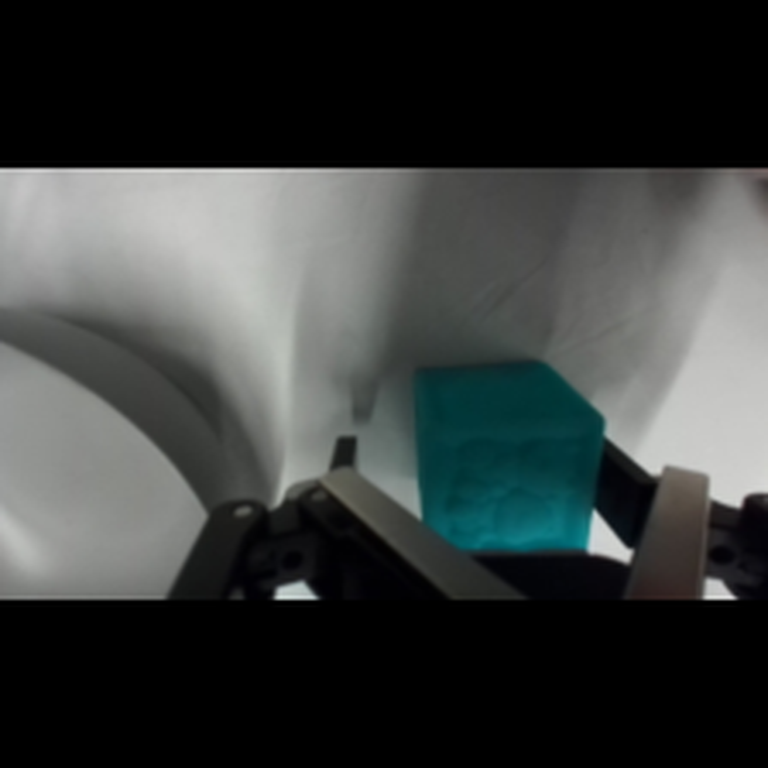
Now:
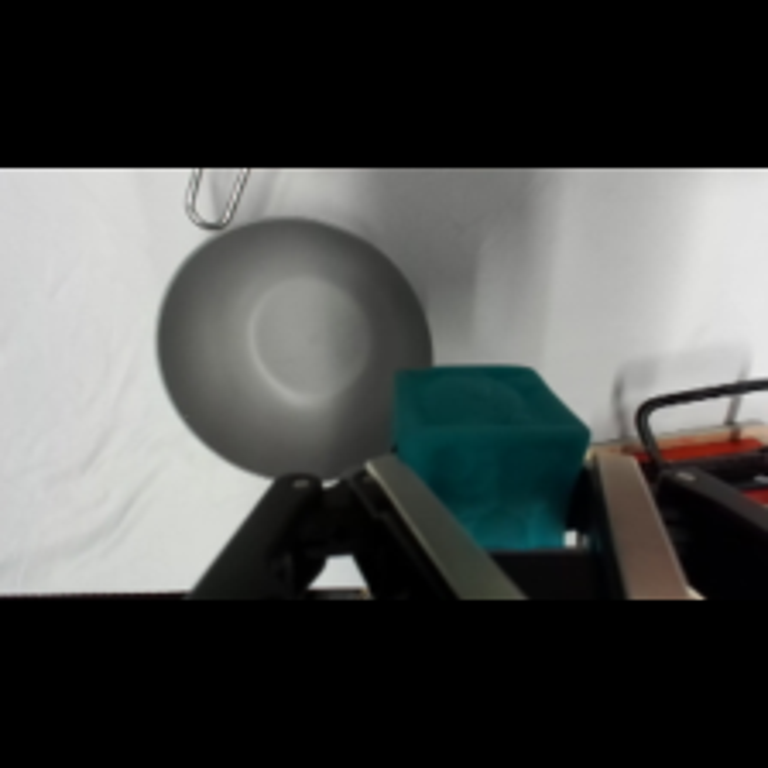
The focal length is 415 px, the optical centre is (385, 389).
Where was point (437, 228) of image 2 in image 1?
[315, 331]
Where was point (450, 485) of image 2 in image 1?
moved
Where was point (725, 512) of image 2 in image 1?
on the gripper
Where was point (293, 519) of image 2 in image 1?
on the gripper
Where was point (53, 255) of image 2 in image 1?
out of view
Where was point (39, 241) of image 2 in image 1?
out of view
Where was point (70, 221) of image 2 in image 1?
out of view
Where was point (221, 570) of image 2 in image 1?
on the gripper
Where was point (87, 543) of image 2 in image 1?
out of view
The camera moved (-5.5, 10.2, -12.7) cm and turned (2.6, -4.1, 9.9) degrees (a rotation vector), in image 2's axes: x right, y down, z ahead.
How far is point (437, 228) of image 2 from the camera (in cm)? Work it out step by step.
Same point in image 1: (315, 331)
Lens distortion: small
Corrected for the turn = (315, 331) rotated by (-2.6, 4.1, -9.9) degrees = (338, 361)
Parallax in y = 361 − 228 = 133 px
Pixels from centre = 361 − 389 = -28 px
Depth = (focal length × move down − pixels from centre × move ahead) ÷ parallax = (415 × 10.2 − (-28) × (-12.7)) ÷ 133 = (4233 − 355.6) ÷ 133 = 3877.4 ÷ 133 = 29.2 cm
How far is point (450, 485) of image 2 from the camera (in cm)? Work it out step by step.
Same point in image 1: it moved, so can't triangulate
Depth ≈ 12.1 cm
